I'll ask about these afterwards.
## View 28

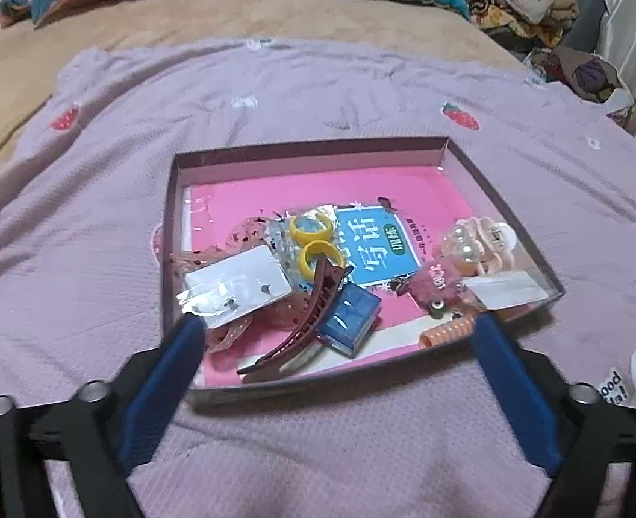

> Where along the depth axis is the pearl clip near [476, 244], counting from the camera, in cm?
28.9
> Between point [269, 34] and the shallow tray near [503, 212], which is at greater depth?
point [269, 34]
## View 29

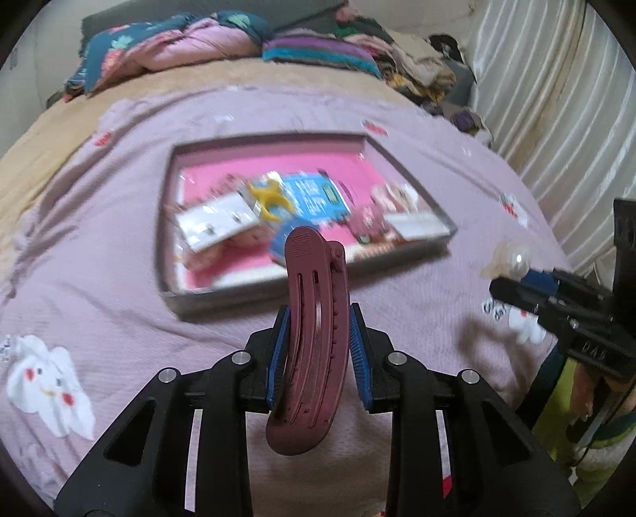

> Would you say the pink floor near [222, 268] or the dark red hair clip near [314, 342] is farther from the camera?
pink floor
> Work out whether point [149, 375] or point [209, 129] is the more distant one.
point [209, 129]
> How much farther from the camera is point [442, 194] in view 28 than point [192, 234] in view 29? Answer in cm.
19.9
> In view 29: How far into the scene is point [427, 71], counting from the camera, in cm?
125.0
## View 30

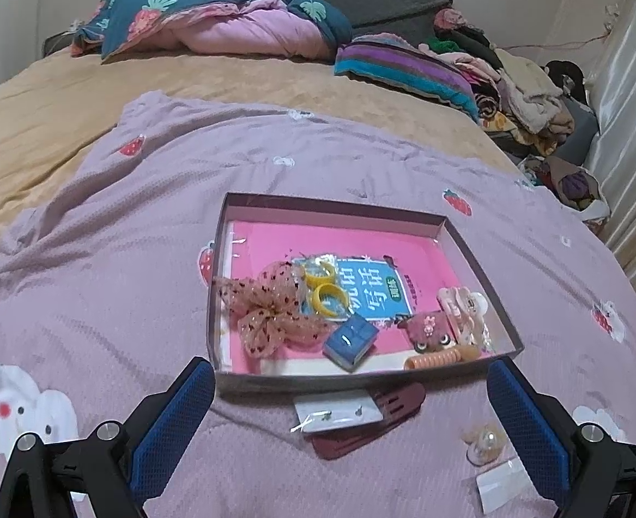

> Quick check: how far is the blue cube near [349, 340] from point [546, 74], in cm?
229.2
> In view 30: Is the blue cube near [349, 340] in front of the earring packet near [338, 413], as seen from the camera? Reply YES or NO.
NO
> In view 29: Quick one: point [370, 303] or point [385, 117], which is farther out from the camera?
point [385, 117]
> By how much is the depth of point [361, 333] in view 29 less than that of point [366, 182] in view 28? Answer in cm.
28.3
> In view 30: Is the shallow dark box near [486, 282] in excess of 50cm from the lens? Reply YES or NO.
NO
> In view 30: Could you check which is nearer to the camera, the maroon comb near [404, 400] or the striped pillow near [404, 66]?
maroon comb
